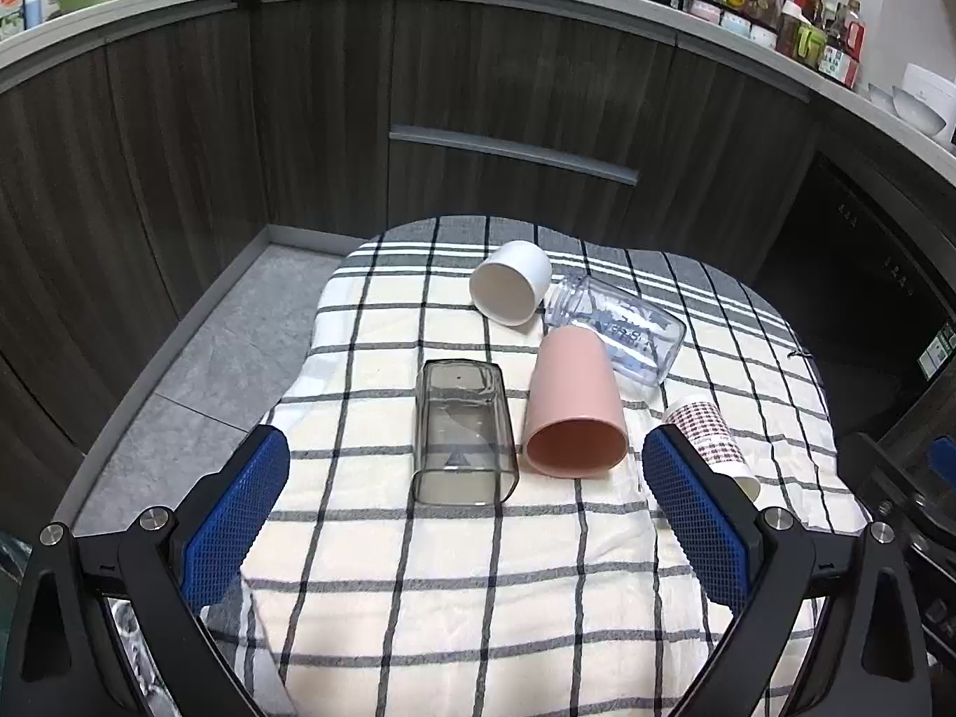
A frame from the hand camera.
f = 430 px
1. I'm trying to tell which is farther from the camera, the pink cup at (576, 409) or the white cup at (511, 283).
the white cup
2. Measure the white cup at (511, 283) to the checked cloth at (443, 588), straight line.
26 cm
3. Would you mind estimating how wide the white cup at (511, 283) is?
8 cm
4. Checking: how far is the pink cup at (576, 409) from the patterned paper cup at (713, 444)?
11 cm
